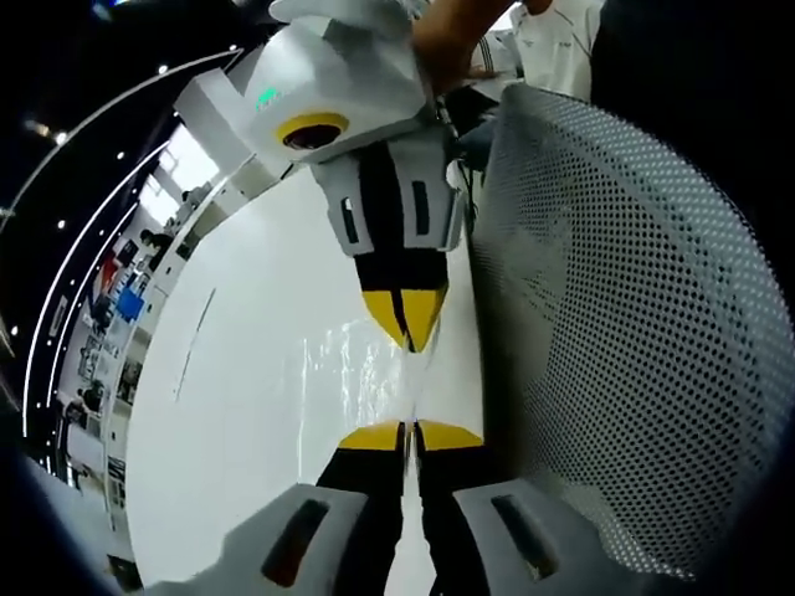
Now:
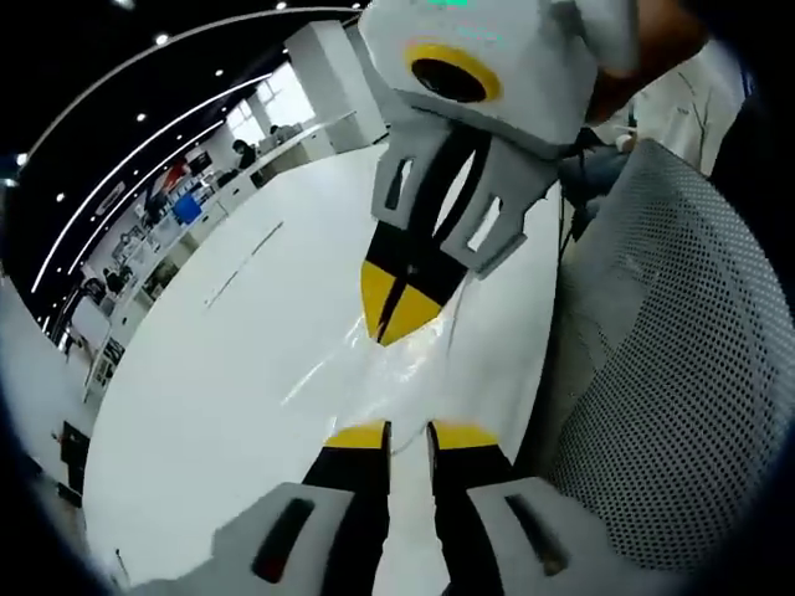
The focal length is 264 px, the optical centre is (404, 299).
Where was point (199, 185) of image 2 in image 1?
[134, 275]
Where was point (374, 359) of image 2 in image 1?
[330, 393]
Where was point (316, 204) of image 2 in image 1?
[239, 261]
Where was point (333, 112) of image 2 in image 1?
[235, 160]
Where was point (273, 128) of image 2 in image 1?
[185, 194]
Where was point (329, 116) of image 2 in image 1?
[232, 165]
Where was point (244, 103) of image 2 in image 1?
[151, 178]
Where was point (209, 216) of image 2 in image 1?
[152, 304]
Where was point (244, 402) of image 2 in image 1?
[240, 473]
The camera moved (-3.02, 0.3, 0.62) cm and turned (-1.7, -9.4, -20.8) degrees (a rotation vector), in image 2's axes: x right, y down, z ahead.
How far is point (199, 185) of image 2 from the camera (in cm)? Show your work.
Same point in image 1: (134, 275)
Lens distortion: too large to triangulate
Depth by eye ~ 270.0 cm
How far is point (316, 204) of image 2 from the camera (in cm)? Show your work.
Same point in image 1: (239, 261)
Lens distortion: too large to triangulate
Depth by eye ~ 58.4 cm
